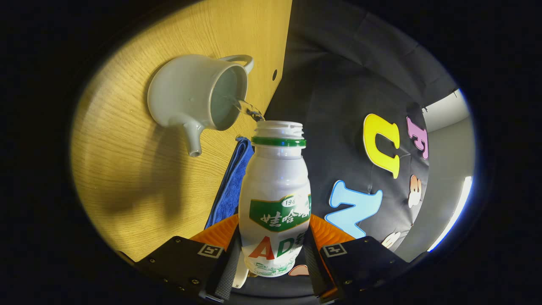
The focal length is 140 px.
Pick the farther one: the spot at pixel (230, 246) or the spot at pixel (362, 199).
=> The spot at pixel (362, 199)
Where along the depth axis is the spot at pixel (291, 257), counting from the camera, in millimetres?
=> 93 millimeters
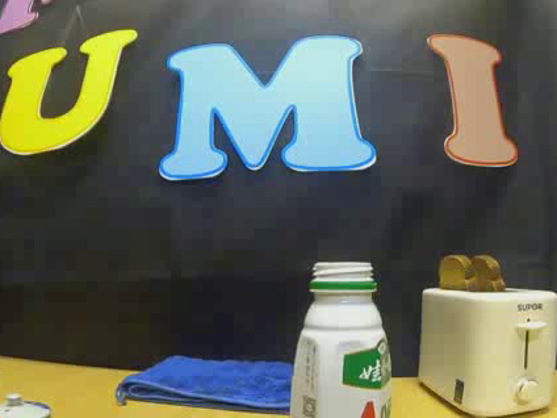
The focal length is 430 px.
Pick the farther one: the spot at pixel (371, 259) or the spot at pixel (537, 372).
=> The spot at pixel (371, 259)
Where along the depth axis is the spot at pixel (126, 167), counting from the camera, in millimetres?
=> 679 millimeters
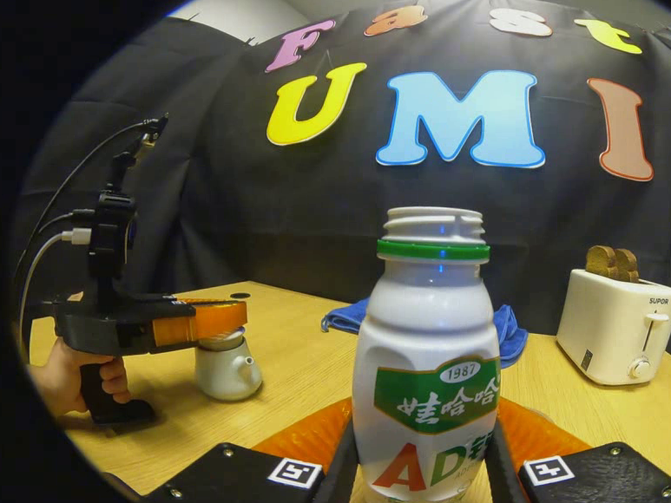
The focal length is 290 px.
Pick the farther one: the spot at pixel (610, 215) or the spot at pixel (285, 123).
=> The spot at pixel (285, 123)
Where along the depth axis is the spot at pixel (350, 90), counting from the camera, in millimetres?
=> 606 millimeters
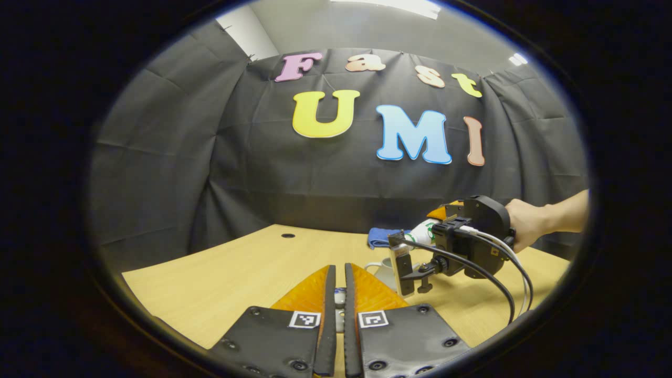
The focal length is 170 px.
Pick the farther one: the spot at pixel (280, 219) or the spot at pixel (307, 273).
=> The spot at pixel (280, 219)
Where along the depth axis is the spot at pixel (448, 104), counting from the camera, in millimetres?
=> 681 millimeters
